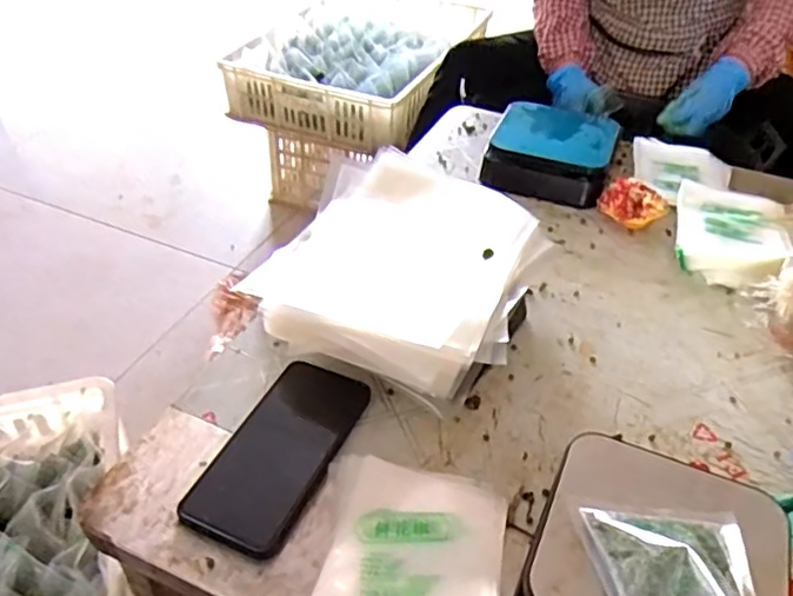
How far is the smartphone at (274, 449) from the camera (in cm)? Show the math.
Edges: (326, 369), (219, 542)
True span across the line of sight ~ 15.9 cm
Span in the image = sqrt((326 - 219)**2 + (542 - 369)**2) = 203 px
Focal length ~ 680 px
Distance = focal length * true span / span in the image = 680 * 15.9 / 203 = 53.3 cm
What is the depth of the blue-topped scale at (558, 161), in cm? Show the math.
Edges: (489, 140), (608, 166)
True span across the line of sight ~ 15.7 cm
Span in the image = sqrt((608 - 489)**2 + (166 - 140)**2) = 122 px
Distance = focal length * true span / span in the image = 680 * 15.7 / 122 = 87.5 cm
